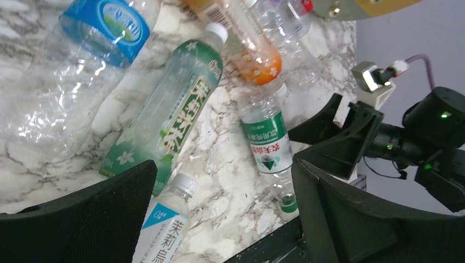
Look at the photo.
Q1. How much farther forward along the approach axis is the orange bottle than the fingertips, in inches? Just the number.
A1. 8.4

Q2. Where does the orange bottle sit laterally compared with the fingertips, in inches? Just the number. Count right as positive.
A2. 1.3

